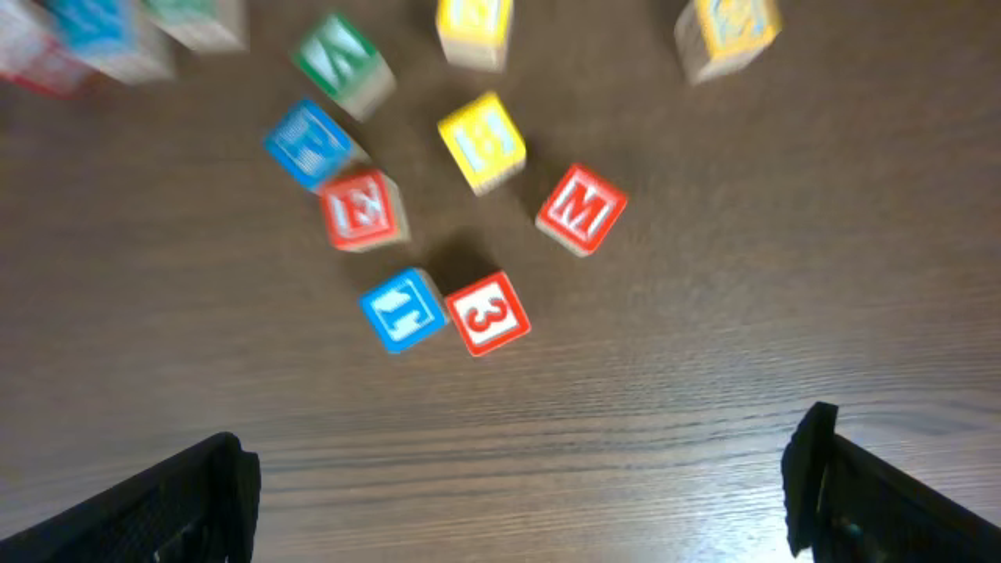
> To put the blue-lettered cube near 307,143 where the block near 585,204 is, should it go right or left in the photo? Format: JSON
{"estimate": "right"}
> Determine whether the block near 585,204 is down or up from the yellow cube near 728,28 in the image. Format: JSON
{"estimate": "down"}
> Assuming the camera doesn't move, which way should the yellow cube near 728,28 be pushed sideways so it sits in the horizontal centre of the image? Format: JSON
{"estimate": "left"}
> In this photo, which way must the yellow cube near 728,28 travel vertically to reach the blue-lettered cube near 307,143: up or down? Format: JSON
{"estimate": "down"}
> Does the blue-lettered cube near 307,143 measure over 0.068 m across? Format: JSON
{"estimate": false}
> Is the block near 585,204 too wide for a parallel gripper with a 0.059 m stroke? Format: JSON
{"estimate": false}
